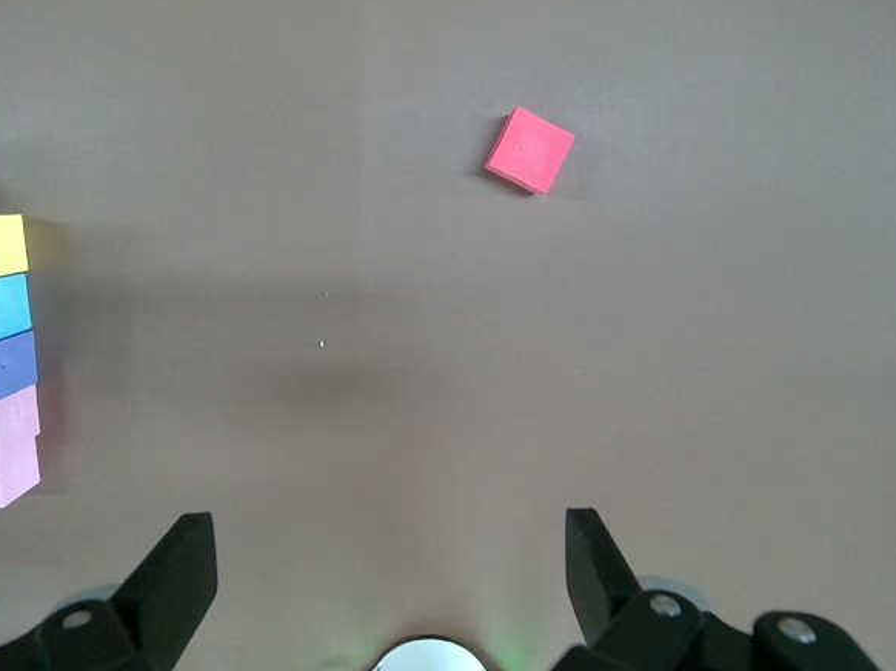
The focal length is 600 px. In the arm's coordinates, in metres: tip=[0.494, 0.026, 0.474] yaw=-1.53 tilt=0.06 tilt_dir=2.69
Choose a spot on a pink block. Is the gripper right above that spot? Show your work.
Pink block: pixel (530, 148)
Where the gripper would land: (427, 286)
Gap right in the image: about 0.099 m
Gap up in the image: about 0.136 m
Image right, in the arm's axes = (cos(yaw), sin(yaw)) = (cos(-1.53), sin(-1.53)) = (0.041, -0.999)
Image up, in the arm's axes = (-sin(yaw), cos(yaw)) = (0.999, 0.041)
Move = gap right * image right + gap up * image up = 0.099 * (0.041, -0.999) + 0.136 * (0.999, 0.041) = (0.140, -0.093) m
New position = tip + move = (0.494, 0.026) + (0.140, -0.093) = (0.634, -0.067) m
Length of the move = sqrt(0.140^2 + (-0.093)^2) = 0.168 m
Lined up (within 0.02 m)? 0.168 >= 0.02, so no
